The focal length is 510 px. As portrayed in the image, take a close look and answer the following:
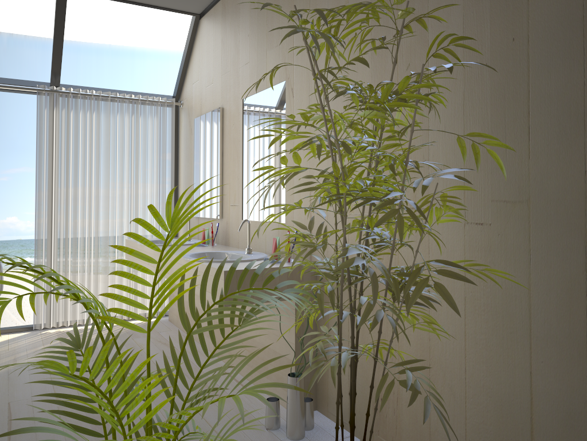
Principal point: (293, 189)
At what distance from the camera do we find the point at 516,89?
167cm

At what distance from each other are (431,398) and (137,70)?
14089mm

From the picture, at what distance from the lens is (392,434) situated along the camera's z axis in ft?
7.13

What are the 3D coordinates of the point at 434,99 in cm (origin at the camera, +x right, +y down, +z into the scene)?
(55, -35, 199)

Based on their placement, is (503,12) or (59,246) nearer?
(503,12)

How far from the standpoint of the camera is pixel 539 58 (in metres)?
1.59

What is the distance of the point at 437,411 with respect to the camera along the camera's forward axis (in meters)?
1.28

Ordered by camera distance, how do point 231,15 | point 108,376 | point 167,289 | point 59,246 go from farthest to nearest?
point 59,246
point 231,15
point 167,289
point 108,376

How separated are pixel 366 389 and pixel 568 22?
5.61ft

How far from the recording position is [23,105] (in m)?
13.4

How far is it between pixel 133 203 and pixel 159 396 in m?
2.23

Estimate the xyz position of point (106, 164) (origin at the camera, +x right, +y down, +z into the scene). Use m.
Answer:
(-1.69, -0.23, 4.58)

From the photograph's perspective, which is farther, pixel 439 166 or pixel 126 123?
pixel 126 123

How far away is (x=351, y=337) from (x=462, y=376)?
23.4 inches

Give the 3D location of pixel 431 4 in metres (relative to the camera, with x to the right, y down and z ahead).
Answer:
(0.55, -0.73, 2.01)

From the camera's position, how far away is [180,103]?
4.91 meters

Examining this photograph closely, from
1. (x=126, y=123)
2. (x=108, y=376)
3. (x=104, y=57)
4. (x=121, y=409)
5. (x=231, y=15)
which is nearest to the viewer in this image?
(x=108, y=376)

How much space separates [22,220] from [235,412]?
12.7 metres

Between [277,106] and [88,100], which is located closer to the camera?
[277,106]

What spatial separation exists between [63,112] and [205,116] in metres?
1.28

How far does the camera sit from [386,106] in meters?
1.17

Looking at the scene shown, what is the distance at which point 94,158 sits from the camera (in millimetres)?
4559

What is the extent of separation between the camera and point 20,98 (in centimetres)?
1341
